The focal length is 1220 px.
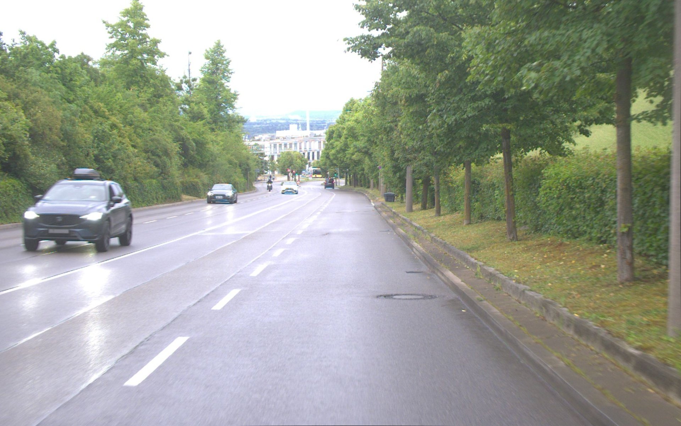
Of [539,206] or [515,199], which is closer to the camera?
[539,206]

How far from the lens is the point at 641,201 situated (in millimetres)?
13590

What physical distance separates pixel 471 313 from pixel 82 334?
16.3ft

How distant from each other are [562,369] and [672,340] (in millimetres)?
909

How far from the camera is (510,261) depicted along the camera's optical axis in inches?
761

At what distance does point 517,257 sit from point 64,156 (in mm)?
34504

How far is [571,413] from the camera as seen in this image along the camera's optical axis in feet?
28.0

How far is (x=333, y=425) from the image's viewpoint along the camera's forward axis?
7965 millimetres

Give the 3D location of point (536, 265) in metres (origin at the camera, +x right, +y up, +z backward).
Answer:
(2.92, -0.83, -17.89)

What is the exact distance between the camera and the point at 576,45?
12.2m

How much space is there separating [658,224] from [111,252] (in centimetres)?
1541

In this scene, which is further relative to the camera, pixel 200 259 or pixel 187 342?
pixel 200 259

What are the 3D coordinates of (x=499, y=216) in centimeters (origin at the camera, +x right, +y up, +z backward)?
(424, -19, -3198)

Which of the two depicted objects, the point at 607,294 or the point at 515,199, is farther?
the point at 515,199

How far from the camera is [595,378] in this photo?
907 centimetres

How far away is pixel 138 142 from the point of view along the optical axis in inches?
2650

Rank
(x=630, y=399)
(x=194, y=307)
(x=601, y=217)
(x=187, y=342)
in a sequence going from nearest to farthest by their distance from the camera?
(x=630, y=399)
(x=187, y=342)
(x=194, y=307)
(x=601, y=217)

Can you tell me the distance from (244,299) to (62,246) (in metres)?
14.1

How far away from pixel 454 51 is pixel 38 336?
36.4 feet

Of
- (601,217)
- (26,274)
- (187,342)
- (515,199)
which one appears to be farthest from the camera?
(515,199)

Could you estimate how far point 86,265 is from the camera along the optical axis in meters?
23.6

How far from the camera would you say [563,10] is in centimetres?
1379

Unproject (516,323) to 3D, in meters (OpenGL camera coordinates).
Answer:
(1.89, -1.21, -12.91)
